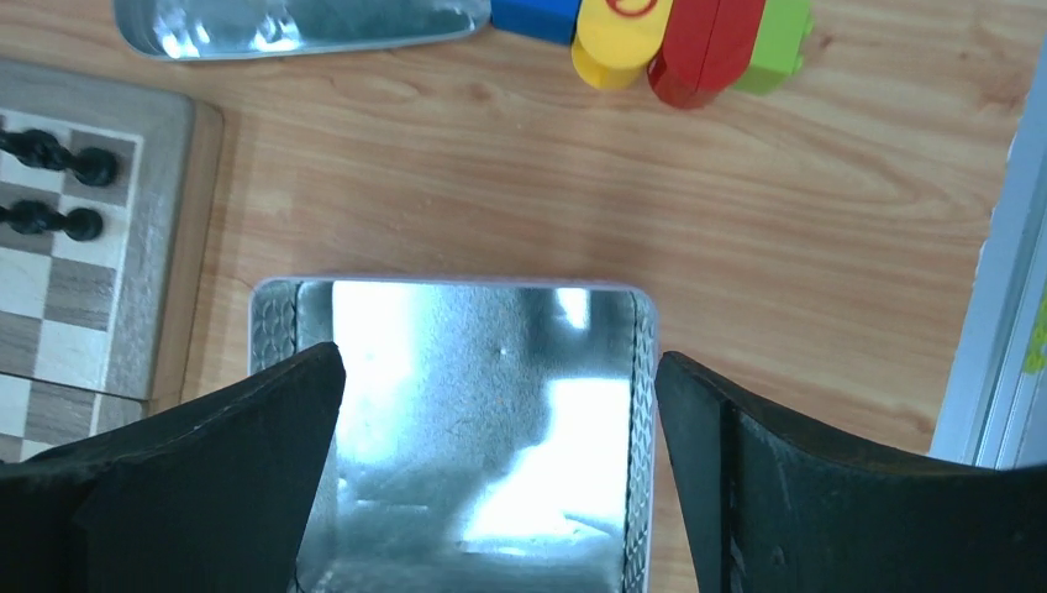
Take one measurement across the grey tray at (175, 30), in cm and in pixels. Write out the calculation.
Actual size ~ 17.2 cm
Edge pixels: (120, 30), (477, 30)
Size in pixels = 477 - 120 = 357 px
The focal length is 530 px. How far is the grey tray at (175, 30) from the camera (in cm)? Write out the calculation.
Distance = focal length * actual size / size in pixels = 530 * 17.2 / 357 = 25.5 cm
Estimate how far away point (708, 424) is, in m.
0.106
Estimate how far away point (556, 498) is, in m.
0.268
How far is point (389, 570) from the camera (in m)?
0.272
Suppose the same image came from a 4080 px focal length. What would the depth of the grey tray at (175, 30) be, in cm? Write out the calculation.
Distance = focal length * actual size / size in pixels = 4080 * 17.2 / 357 = 196.6 cm
